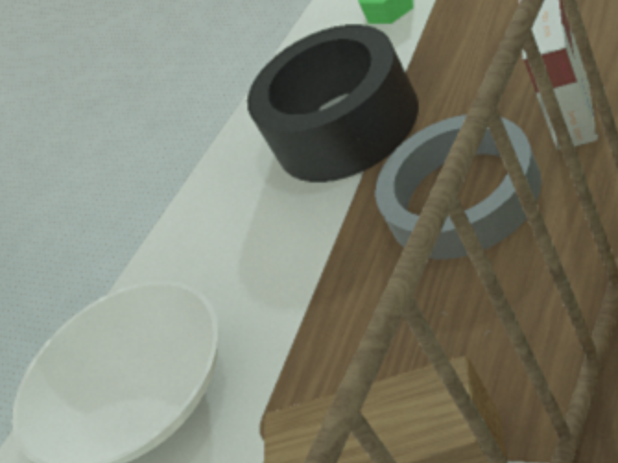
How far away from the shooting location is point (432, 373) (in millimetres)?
527

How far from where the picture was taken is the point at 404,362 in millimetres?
615

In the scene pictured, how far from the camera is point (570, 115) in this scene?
65.4 centimetres

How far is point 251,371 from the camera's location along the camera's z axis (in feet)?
2.171

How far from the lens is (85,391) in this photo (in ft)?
2.304

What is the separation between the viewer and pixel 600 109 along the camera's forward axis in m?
0.546
